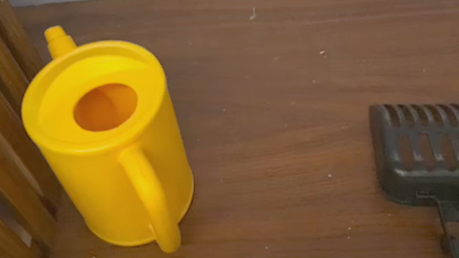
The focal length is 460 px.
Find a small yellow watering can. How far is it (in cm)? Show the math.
Pixel: (97, 106)
Endpoints: (79, 47), (135, 245)
Span in pixels = √((135 − 79)² + (245 − 47)²) = 206 px
True span ≈ 14.5 cm
Depth = focal length × true span ÷ span in pixels = 460 × 14.5 ÷ 206 = 32.4 cm
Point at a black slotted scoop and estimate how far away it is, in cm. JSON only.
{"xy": [442, 163], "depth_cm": 34.9}
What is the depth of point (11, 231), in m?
0.317
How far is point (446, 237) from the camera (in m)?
0.338
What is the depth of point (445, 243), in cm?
34.4
